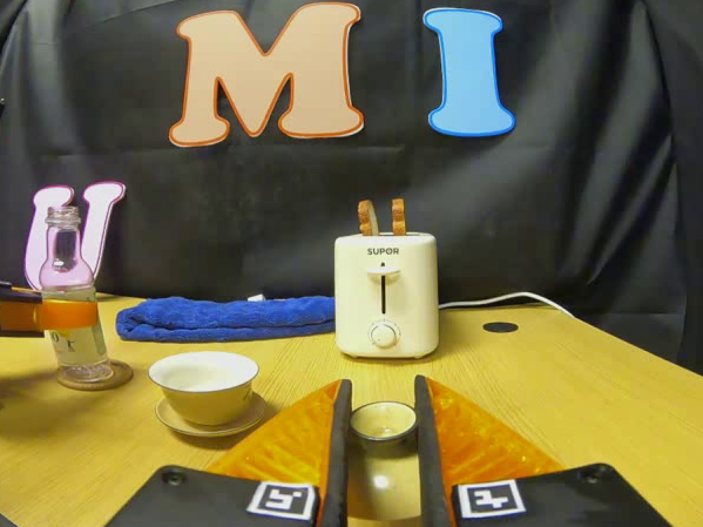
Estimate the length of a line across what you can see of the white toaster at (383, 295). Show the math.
Real size: about 12.7 cm
Endpoints: (335, 295), (437, 295)
Apparent size = 437 - 335 = 102 px
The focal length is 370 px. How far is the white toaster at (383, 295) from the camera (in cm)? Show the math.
Distance from the camera = focal length * real size / apparent size = 370 * 12.7 / 102 = 46.1 cm
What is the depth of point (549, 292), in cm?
67.5
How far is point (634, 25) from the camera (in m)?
0.630
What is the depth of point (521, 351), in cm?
44.1
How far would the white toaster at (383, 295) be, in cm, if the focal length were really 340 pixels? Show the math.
Distance from the camera = focal length * real size / apparent size = 340 * 12.7 / 102 = 42.3 cm
